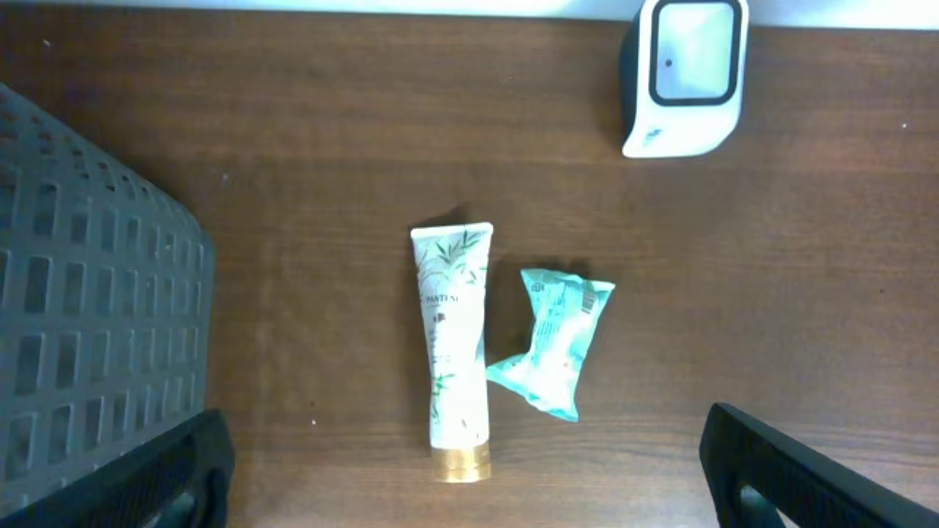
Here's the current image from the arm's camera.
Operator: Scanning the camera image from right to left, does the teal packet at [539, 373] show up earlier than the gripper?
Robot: Yes.
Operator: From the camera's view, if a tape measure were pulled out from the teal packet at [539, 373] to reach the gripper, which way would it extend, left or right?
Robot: Left.
